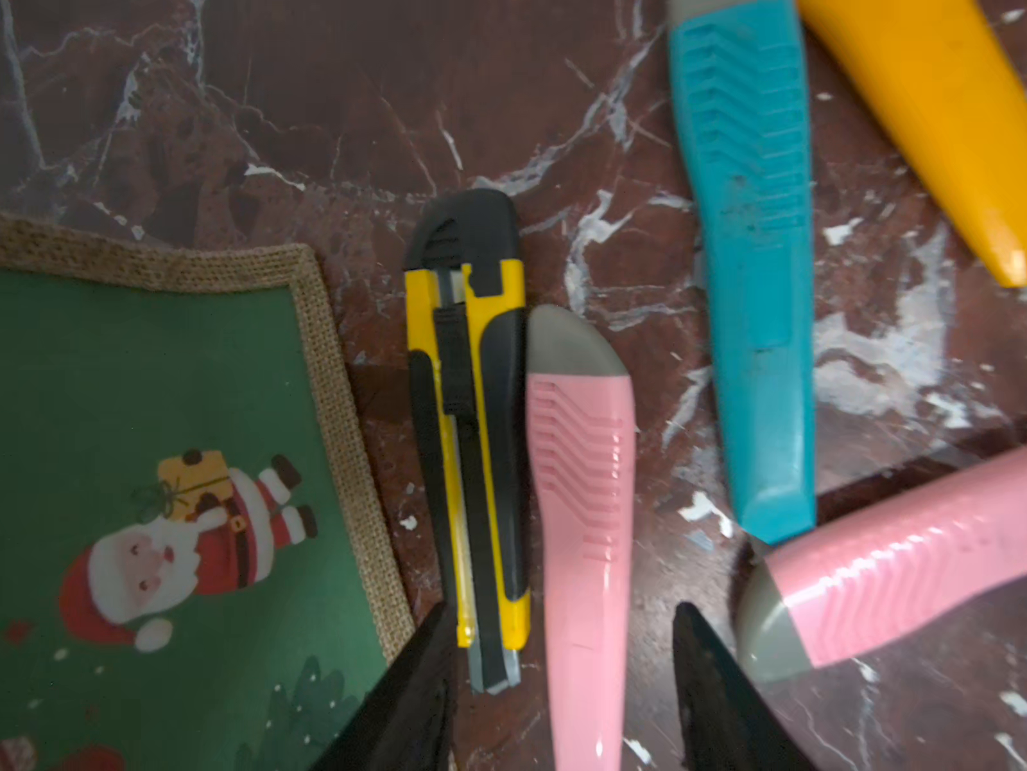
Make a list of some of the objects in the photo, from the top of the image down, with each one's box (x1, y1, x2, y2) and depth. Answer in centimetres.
teal utility knife: [668, 0, 816, 544], 11.4 cm
yellow black utility knife: [405, 190, 530, 694], 13.3 cm
pink utility knife: [526, 306, 635, 771], 13.3 cm

